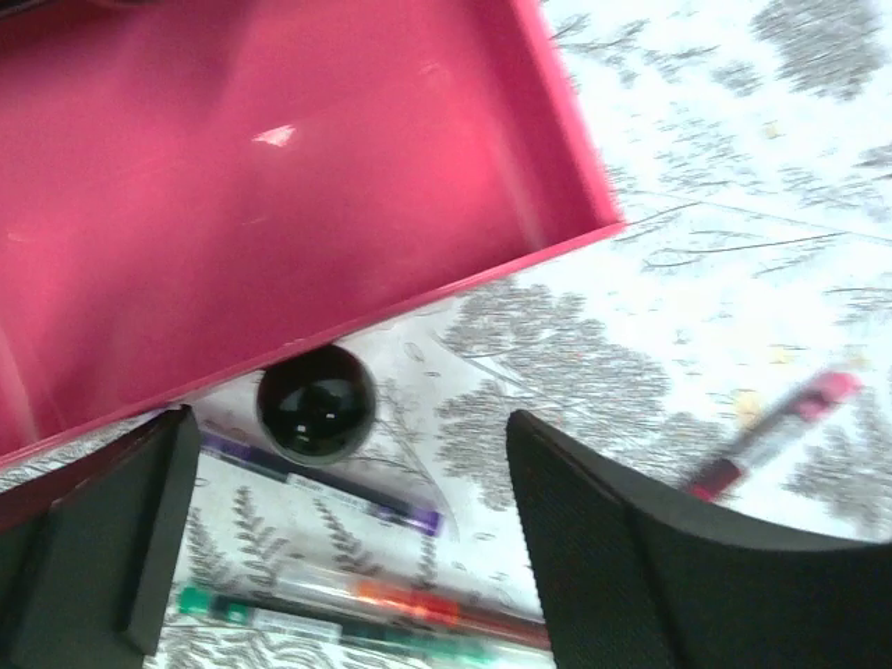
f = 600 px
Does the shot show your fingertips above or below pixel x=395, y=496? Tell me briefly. In the shot, the fingertips are above pixel x=395, y=496.
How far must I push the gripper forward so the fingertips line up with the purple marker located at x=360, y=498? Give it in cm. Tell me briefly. 1.6 centimeters or so.
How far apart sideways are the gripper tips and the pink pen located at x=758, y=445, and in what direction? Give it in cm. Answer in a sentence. It comes to 16.0 centimeters to the right.
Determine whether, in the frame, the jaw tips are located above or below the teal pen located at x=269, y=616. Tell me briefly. The jaw tips appear above the teal pen located at x=269, y=616 in the frame.
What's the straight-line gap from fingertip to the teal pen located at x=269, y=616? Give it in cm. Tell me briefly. Roughly 11.1 centimeters.
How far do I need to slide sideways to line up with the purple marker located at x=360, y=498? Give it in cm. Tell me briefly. 0.3 centimeters to the right, approximately.
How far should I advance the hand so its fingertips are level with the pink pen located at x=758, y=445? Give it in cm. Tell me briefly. 3.7 centimeters or so.
